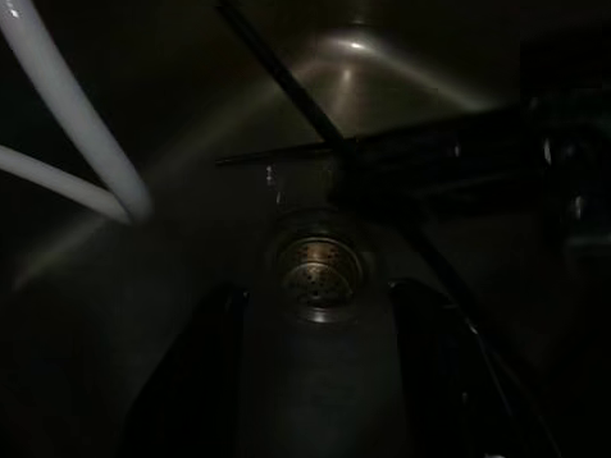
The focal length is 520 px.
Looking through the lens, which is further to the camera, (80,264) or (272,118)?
(272,118)

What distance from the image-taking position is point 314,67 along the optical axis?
49.0 cm

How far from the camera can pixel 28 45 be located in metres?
0.135

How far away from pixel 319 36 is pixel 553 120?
37.9 cm

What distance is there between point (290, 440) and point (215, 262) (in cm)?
14.2

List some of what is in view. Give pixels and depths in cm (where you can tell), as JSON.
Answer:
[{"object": "stick", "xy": [281, 71]}, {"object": "drain", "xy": [315, 268], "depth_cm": 41.7}]

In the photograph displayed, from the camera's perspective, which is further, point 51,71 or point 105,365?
point 105,365

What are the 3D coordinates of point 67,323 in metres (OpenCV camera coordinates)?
(-0.163, 0.064, 0.345)

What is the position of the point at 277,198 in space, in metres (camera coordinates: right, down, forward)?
(-0.025, -0.026, 0.439)

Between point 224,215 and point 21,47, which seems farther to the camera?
point 224,215

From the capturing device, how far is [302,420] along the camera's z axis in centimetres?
34.3

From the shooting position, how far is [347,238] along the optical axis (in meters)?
0.431

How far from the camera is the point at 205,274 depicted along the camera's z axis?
1.290ft

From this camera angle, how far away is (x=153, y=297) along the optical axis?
37.2 cm

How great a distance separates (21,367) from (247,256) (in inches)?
6.91

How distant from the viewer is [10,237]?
33.1 centimetres

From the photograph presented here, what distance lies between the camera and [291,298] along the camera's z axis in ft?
1.306

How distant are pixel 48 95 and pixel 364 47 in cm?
40.5
